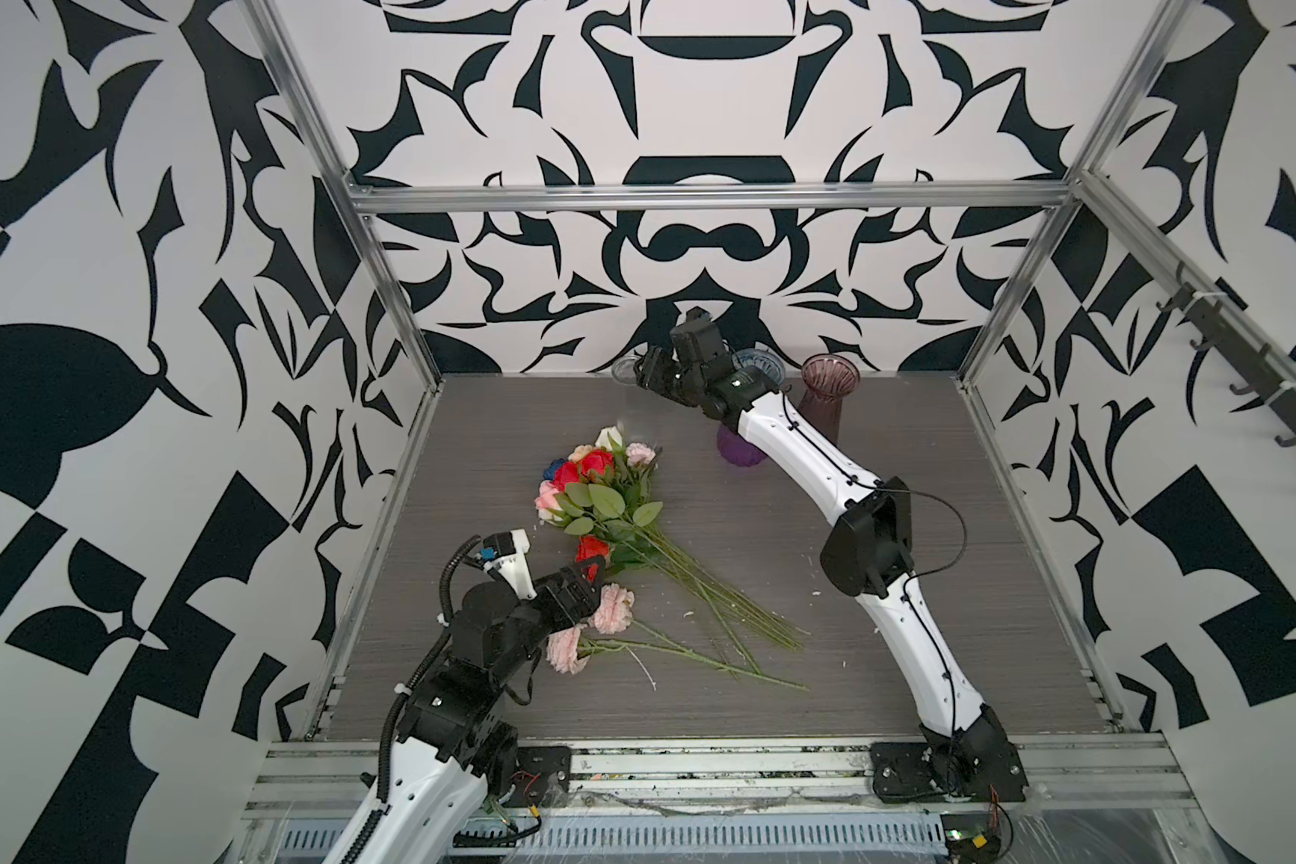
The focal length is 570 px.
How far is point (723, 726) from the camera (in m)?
0.801
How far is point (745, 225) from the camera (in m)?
1.026
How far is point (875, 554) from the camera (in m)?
0.647
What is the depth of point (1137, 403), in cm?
83.1
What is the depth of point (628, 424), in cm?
105.4
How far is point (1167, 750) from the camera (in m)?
0.782
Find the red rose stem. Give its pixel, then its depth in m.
(590, 547), 0.928 m
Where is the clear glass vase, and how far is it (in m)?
(622, 371), 0.934 m
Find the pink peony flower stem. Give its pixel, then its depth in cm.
(613, 624), 86.3 cm
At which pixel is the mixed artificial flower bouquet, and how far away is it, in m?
(657, 596), 0.918 m
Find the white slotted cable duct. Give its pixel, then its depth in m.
(884, 831), 0.718 m
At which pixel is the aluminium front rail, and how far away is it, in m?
(288, 781), 0.770 m
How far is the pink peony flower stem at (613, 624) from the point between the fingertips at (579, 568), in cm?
12.5
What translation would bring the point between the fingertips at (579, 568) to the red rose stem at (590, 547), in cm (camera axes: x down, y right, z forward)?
-0.4, -0.5, 12.8
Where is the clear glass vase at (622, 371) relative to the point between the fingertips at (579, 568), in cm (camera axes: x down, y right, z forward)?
-29.2, 4.8, 13.4
